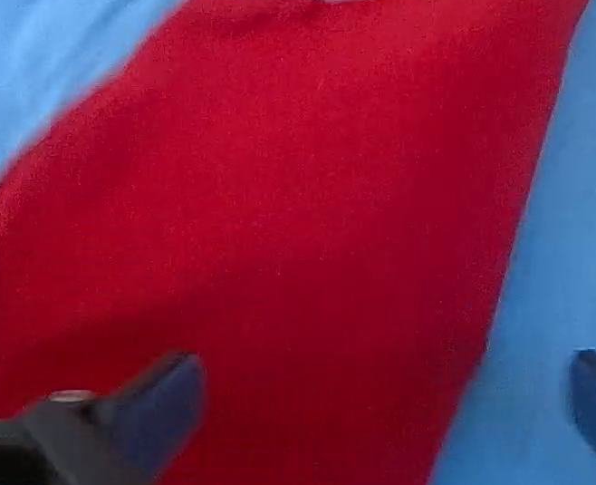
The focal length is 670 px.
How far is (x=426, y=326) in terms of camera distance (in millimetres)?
173

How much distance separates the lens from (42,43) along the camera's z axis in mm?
468

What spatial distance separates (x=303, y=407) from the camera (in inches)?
6.59

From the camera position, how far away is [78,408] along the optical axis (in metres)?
0.095

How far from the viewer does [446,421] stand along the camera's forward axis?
0.530ft

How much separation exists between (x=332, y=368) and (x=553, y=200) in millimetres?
100

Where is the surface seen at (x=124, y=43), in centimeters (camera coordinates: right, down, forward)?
(-11.5, -12.8, 42.0)

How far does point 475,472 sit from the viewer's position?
15.8 cm

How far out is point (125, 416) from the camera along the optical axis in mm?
99

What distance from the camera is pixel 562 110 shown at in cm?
24.8

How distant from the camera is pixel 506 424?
0.166m

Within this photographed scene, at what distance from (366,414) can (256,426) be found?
2.8cm

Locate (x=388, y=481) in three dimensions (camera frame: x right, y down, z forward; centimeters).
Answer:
(2.0, 5.6, 15.0)

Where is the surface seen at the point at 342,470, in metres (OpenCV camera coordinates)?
(0.010, 0.054, 0.154)
